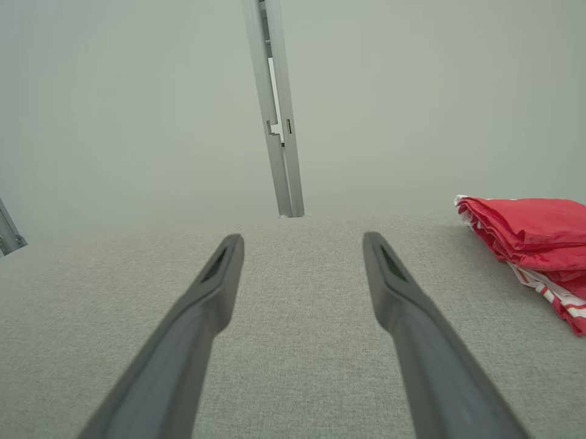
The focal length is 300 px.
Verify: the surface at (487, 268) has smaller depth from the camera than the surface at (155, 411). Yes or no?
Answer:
no
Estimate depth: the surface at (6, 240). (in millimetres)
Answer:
Around 1055 millimeters.
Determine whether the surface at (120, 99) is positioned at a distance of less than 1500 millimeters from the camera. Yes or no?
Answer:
yes
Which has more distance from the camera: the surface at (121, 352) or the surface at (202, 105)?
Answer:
It would be the surface at (202, 105).
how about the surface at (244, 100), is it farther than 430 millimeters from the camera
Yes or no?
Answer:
yes
